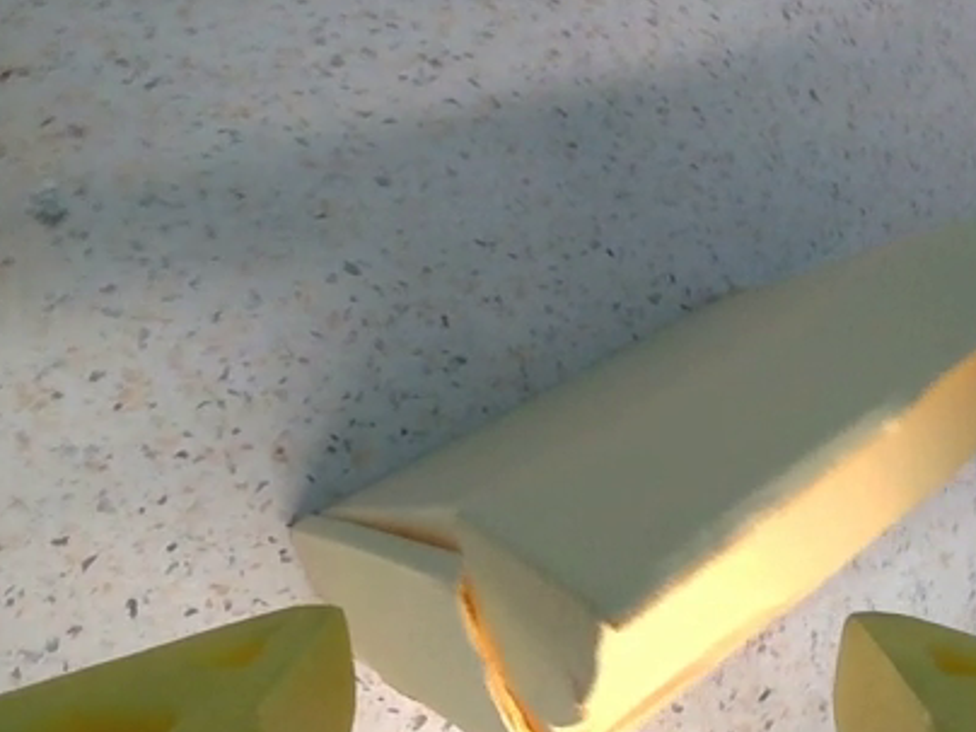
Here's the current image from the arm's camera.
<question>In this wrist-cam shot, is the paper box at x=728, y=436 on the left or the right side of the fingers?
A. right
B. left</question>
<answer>A. right</answer>
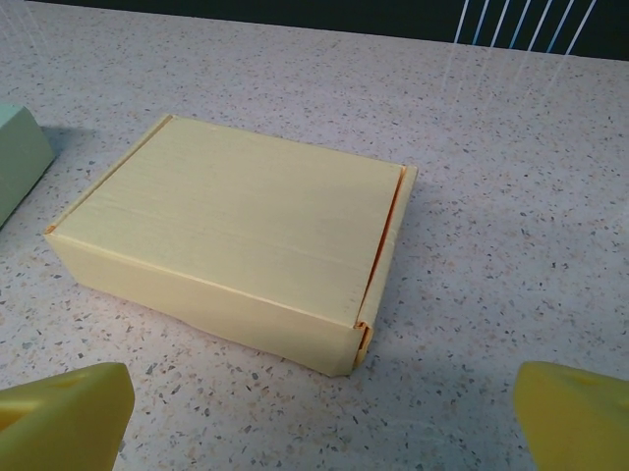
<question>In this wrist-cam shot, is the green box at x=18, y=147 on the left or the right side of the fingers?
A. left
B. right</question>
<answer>A. left</answer>
